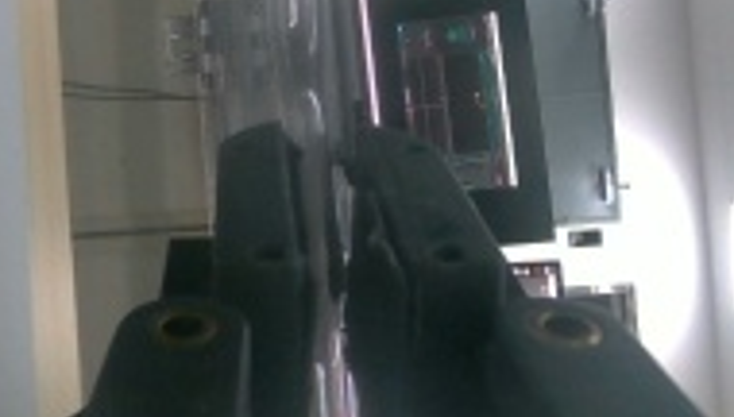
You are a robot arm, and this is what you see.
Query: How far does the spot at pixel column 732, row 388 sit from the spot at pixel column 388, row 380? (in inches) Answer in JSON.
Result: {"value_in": 175.0}
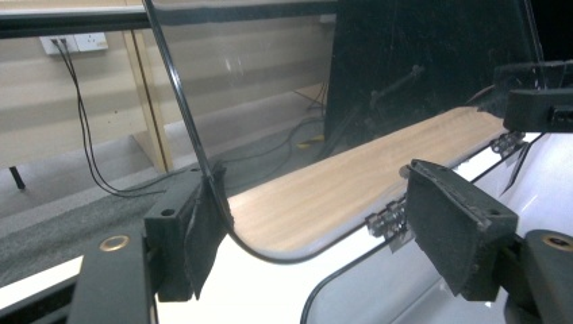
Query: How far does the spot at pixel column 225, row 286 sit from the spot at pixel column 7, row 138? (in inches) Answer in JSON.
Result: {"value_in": 45.8}
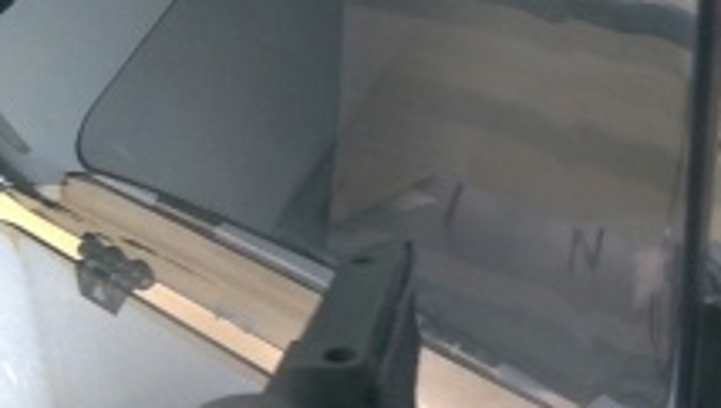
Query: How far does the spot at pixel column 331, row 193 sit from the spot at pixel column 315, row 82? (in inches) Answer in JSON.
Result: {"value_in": 0.8}
